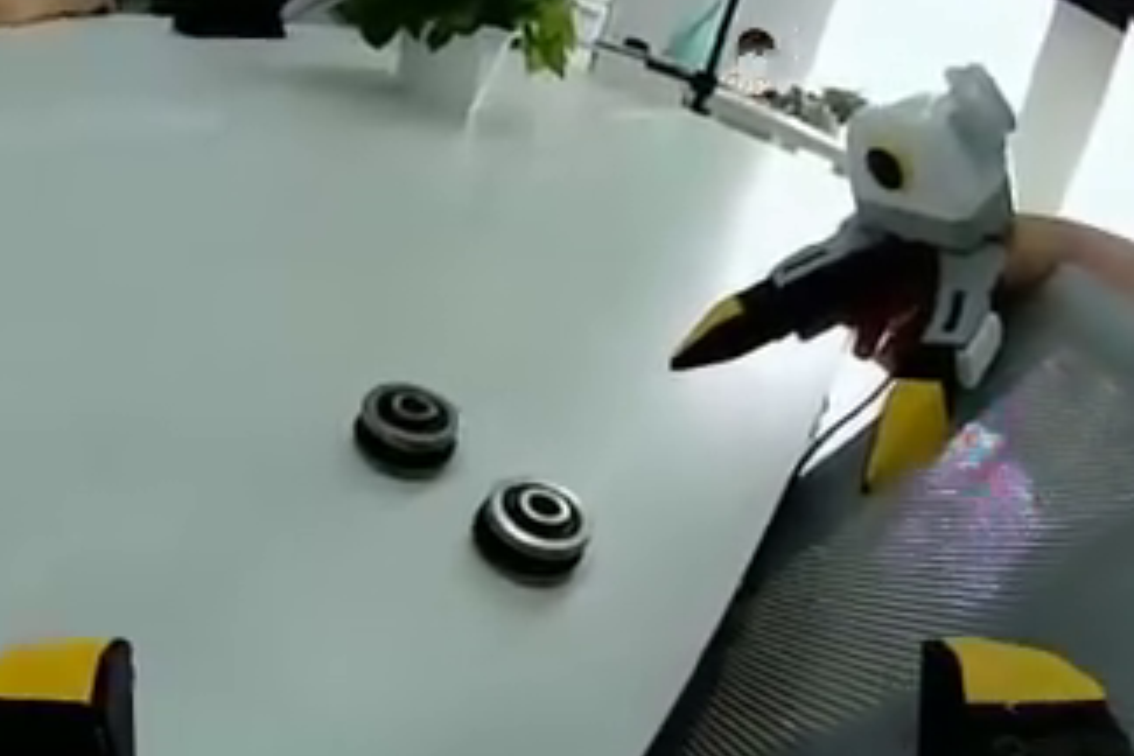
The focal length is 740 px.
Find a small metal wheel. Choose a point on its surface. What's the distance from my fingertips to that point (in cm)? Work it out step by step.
Where the fingertips would meet: at (576, 659), depth ≈ 11.6 cm
Small metal wheel: at (526, 530), depth ≈ 26.4 cm
Ahead = object depth - fingertip depth = 26.4 - 11.6 = 14.8 cm
Right of the fingertips ≈ -1.4 cm
Down from the fingertips ≈ 2.1 cm
Distance = sqrt(ahead^2 + right^2 + down^2) = sqrt(14.8^2 + (-1.4)^2 + 2.1^2) = 15.0 cm
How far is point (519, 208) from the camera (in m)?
0.674
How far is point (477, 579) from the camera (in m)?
0.254
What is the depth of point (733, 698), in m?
0.248
